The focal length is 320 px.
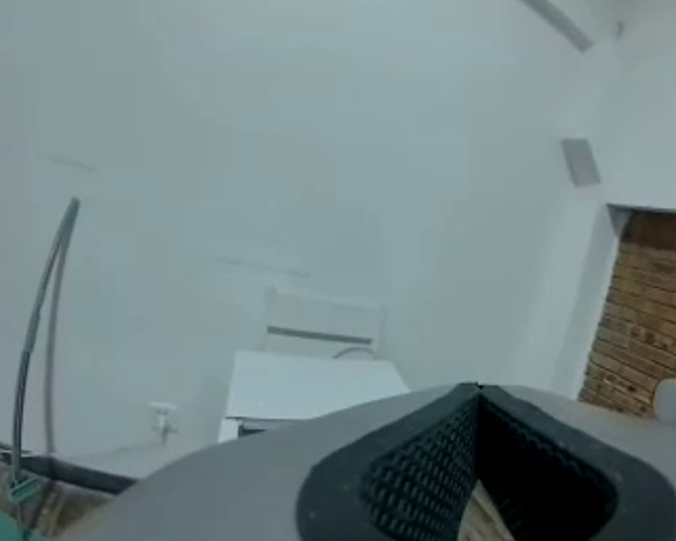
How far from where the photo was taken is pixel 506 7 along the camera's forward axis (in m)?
0.80

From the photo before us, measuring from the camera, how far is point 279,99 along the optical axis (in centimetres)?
81.0

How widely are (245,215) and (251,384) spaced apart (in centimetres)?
41.1

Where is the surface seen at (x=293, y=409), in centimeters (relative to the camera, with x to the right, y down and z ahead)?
(-10.2, 28.6, 68.5)

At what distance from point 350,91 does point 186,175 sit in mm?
481

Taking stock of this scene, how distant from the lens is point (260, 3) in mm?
727

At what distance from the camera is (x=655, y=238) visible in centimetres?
81.1

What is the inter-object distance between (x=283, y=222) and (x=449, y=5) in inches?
33.72

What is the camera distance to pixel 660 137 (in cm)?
69.5

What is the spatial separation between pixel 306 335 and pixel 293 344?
4.3 cm

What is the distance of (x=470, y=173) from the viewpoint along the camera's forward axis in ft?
3.10

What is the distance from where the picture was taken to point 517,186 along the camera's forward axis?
98.9 cm

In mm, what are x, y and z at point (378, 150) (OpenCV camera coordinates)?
(100, -342, 883)

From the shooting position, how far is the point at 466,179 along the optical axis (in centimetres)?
94.9

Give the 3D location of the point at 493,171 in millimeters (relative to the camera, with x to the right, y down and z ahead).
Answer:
(513, -340, 957)

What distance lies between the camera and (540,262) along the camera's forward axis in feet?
3.58

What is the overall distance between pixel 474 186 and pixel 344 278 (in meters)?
0.52

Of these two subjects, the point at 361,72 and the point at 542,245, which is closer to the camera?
the point at 361,72

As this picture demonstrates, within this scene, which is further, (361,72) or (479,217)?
(479,217)

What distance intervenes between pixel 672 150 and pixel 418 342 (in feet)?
3.90
